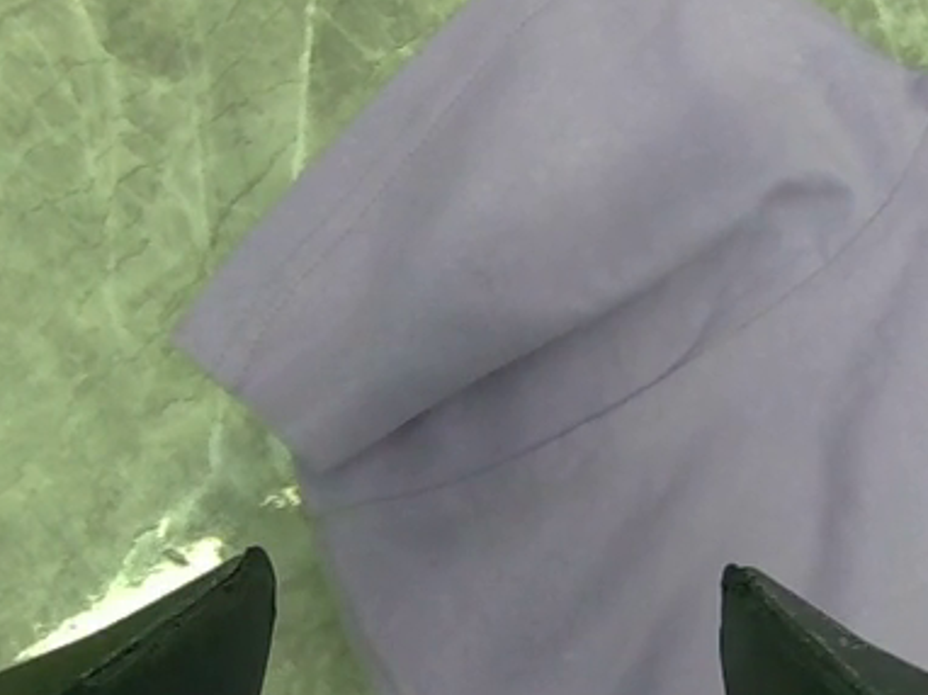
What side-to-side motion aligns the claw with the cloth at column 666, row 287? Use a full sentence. I need to move sideways to line up with the cloth at column 666, row 287, and the move is 4.1 centimetres to the right.
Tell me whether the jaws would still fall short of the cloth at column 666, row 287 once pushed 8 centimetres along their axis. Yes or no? yes
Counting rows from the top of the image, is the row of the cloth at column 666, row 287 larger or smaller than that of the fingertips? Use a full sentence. The row number is smaller for the cloth at column 666, row 287.
